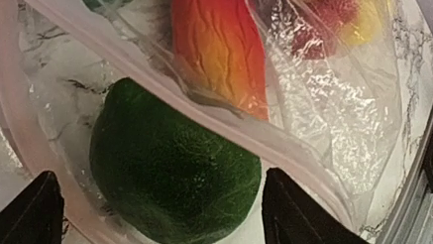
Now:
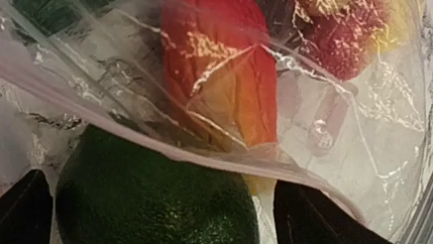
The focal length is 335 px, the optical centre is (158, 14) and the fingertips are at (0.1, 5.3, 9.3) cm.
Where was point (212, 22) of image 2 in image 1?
[210, 8]
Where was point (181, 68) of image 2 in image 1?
[187, 46]
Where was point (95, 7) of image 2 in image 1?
out of view
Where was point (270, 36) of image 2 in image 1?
[258, 22]
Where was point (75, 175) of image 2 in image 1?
[110, 124]
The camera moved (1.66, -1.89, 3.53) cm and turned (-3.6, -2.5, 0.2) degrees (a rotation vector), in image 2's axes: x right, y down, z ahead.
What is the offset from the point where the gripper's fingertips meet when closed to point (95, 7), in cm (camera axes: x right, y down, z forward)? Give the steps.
In image 1: out of view, so can't triangulate
Estimated depth ≈ 13.6 cm
Right of the camera = (x - centre x) · depth / focal length = (95 - 158) · 13.6 / 335 = -2.6 cm
Down from the camera = (y - centre y) · depth / focal length = (7 - 14) · 13.6 / 335 = -0.3 cm
Offset = (right, down, depth) - fingertips = (-2.6, -0.3, 13.6) - (0.1, 5.3, 9.3) = (-2.7, -5.6, 4.3) cm
Between the fingers? no
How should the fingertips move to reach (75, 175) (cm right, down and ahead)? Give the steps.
In image 1: (110, 124)
Lens distortion: too large to triangulate
Estimated depth ≈ 9.6 cm
Right of the camera ≈ -2.7 cm
Down from the camera ≈ 5.1 cm
Offset = (right, down, depth) - fingertips = (-2.7, 5.1, 9.6) - (0.1, 5.3, 9.3) = (-2.8, -0.2, 0.3) cm
Between the fingers? maybe
